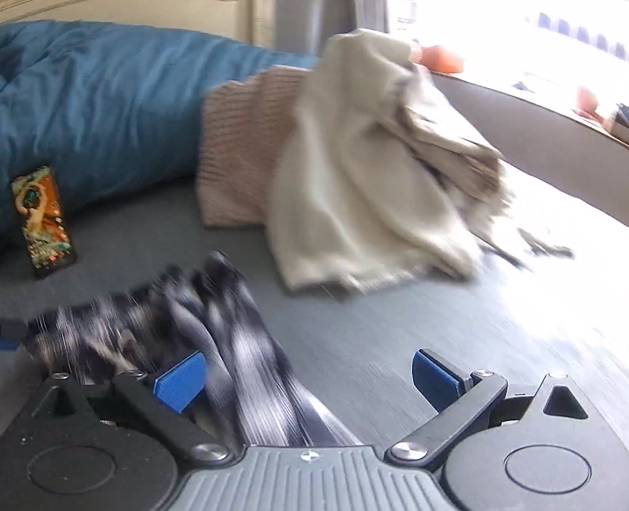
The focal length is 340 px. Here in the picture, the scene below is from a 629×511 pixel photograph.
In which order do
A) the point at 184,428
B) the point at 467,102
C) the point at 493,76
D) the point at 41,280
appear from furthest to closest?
the point at 493,76
the point at 467,102
the point at 41,280
the point at 184,428

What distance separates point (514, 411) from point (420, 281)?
31.2cm

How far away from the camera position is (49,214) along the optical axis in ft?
1.256

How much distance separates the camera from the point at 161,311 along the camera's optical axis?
0.291 m

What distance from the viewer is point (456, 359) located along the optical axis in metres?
0.292

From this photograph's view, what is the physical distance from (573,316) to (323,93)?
0.470 meters

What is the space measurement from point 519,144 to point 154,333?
1458mm

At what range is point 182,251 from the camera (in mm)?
413

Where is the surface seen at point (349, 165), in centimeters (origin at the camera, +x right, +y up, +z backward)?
(4.8, 12.3, -45.2)

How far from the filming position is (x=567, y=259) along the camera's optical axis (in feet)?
1.421

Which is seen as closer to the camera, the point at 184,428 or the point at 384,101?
the point at 184,428

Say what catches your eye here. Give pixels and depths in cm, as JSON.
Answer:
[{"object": "cream garment", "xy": [359, 197], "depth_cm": 44.5}]

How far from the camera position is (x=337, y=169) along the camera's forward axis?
17.82 inches

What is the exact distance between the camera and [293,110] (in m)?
0.507

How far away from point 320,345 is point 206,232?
235 mm

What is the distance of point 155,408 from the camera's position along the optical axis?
0.229ft

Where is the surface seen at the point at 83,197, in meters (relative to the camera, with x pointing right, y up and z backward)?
(-0.360, 0.095, -0.441)

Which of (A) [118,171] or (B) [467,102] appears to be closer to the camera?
(A) [118,171]
